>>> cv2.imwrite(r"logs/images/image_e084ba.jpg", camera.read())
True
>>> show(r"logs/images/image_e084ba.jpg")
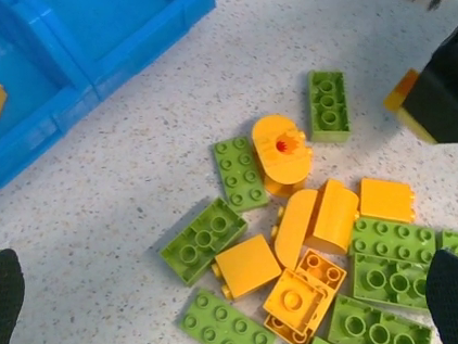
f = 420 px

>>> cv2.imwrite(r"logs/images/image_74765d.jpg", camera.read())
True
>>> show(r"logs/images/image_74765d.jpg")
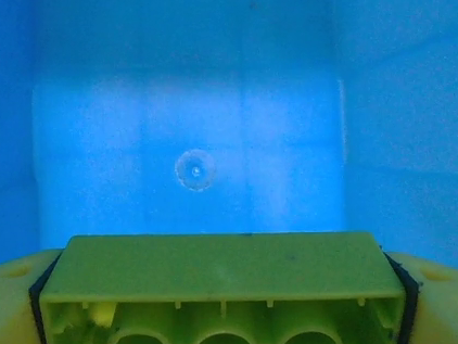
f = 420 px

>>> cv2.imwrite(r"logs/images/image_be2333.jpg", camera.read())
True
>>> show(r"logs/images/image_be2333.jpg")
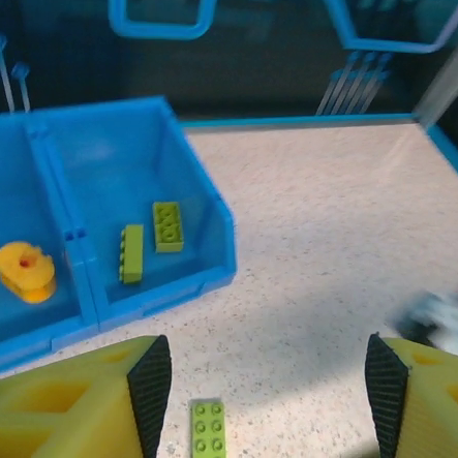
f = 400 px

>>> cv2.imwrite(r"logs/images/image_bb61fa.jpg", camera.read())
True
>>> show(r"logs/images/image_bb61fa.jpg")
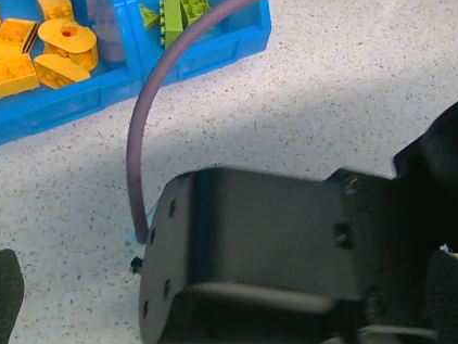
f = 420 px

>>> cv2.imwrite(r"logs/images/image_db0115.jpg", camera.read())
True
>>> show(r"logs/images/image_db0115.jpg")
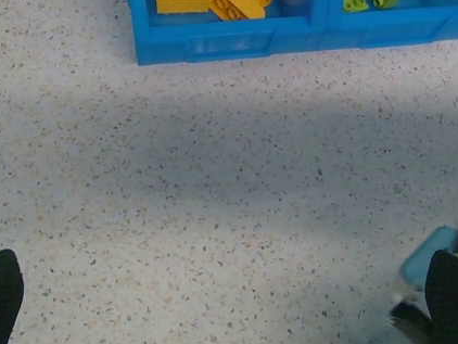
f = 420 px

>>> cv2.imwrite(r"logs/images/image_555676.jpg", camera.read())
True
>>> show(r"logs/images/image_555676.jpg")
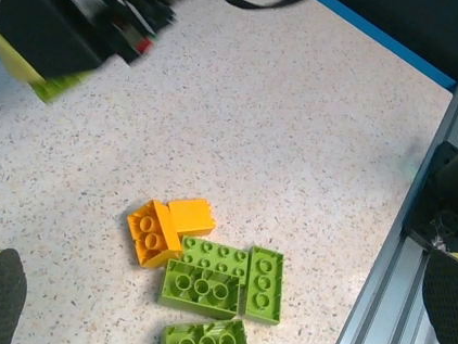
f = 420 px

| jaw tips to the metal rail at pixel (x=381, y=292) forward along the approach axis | 230 millimetres |
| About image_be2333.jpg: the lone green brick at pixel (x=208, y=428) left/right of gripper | left |
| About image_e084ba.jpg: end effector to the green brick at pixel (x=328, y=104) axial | 278 millimetres |
